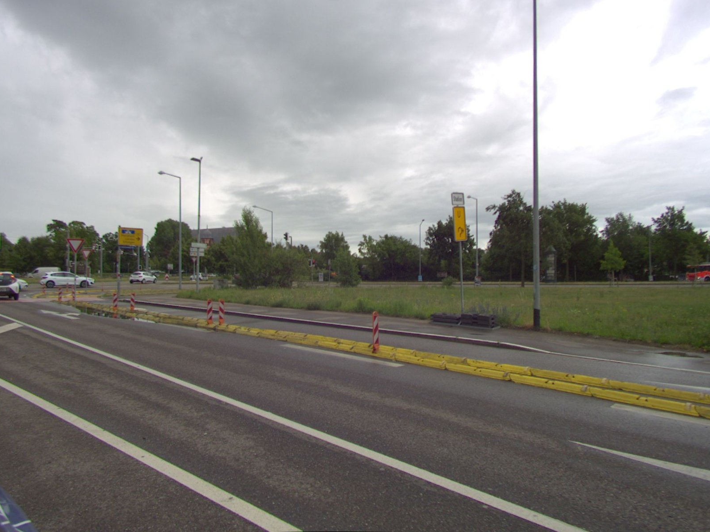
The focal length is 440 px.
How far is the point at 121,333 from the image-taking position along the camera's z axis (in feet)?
34.9

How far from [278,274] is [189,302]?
44.5ft

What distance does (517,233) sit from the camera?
48471 mm

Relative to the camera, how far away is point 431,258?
246 feet

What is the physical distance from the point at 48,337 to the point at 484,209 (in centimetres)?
4764

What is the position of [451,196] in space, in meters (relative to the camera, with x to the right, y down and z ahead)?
(2.52, -1.77, 11.67)

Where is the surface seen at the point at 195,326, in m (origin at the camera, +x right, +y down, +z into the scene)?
(-4.51, 1.68, 12.33)

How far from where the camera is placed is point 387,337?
10.9m

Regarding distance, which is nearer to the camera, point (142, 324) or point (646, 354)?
point (646, 354)

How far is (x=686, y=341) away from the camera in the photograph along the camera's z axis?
932cm

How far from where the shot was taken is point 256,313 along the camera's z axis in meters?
15.9

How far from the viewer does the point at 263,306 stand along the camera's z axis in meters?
18.9

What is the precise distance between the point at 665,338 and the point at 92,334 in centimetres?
1274

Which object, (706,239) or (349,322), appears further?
(706,239)

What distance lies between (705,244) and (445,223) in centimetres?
4395

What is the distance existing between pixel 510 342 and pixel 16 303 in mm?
22593

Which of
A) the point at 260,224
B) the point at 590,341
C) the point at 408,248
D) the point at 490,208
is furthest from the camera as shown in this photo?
the point at 408,248

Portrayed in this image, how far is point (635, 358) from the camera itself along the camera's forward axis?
27.3ft

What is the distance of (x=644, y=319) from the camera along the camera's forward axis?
12846 millimetres

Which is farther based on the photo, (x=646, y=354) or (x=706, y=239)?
(x=706, y=239)

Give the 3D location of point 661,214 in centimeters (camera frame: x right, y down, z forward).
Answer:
(5339, -873, 7942)

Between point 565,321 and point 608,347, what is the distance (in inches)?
79.5

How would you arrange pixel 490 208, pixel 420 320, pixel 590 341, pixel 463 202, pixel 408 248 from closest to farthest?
pixel 590 341, pixel 463 202, pixel 420 320, pixel 490 208, pixel 408 248
